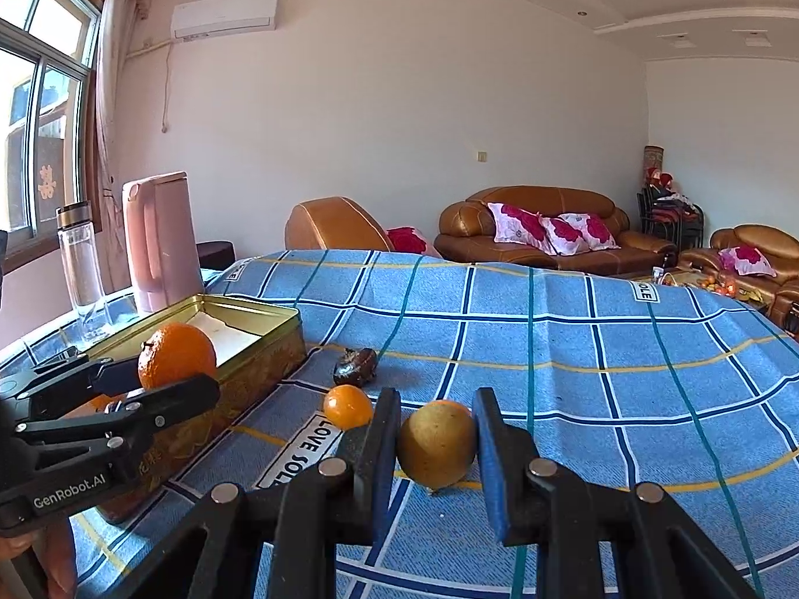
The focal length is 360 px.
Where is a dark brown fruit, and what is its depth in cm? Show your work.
Position in the image: (356, 360)
Opposite edges: (334, 365), (376, 368)
Apparent size = √((376 − 334)² + (368 − 365)²) = 42 px
Actual size ≈ 3.9 cm
Distance = focal length × actual size / apparent size = 360 × 3.9 / 42 = 33.4 cm
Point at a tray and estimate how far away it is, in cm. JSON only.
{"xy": [242, 312], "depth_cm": 40.1}
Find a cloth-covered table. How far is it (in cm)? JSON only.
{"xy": [633, 370], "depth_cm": 32.0}
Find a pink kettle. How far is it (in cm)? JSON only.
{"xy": [157, 242], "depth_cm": 42.4}
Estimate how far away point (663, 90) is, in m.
3.15
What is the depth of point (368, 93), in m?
2.31
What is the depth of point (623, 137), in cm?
342.4
